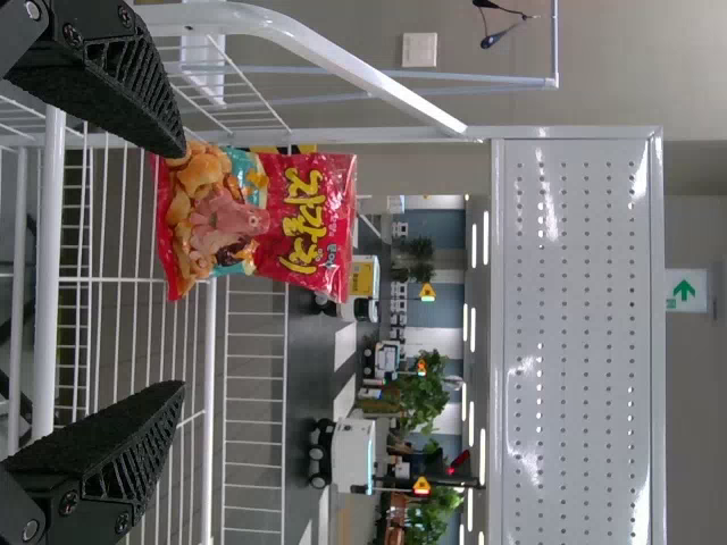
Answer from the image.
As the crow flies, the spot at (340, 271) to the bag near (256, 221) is 0.120 m.
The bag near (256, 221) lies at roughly 0.443 m from the camera.
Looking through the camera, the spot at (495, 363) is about 0.514 m away.
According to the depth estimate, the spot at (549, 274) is 0.512 m from the camera.
